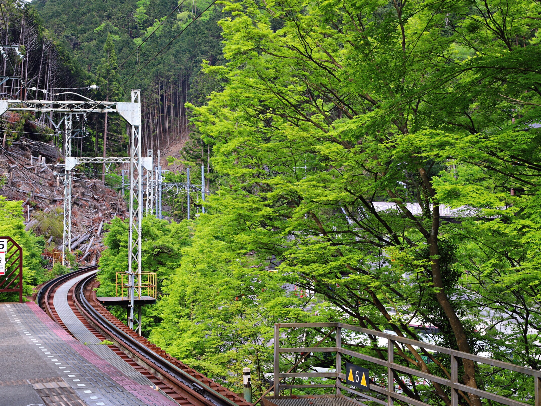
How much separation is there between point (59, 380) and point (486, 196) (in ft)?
22.4

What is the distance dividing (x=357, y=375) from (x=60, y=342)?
643 centimetres

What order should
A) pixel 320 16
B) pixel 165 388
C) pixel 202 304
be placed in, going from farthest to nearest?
1. pixel 202 304
2. pixel 320 16
3. pixel 165 388

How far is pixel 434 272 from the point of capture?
9862mm

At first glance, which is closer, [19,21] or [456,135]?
[456,135]

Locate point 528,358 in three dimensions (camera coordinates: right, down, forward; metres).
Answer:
(5.41, 3.26, 10.41)

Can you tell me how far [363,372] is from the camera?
6335 millimetres

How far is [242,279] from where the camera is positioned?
1345 cm

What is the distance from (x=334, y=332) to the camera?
12316 mm

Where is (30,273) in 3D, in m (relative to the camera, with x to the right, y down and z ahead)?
(-9.34, 2.76, 18.83)

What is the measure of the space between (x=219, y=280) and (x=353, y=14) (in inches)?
306

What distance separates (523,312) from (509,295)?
60 cm

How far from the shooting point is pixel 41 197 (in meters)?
46.3

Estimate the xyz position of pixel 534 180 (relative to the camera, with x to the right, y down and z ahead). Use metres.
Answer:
(4.70, -0.40, 8.83)

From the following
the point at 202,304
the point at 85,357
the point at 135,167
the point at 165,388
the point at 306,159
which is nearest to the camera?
the point at 165,388

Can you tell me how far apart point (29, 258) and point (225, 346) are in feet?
43.0

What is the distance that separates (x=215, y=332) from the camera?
1571 centimetres

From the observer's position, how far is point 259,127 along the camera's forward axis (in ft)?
42.3

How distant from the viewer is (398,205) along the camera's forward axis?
11.3 metres

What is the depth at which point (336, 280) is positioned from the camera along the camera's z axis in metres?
9.73

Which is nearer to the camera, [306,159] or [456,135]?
[456,135]

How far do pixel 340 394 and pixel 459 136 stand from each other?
414 centimetres

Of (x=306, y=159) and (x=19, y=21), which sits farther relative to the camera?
(x=19, y=21)
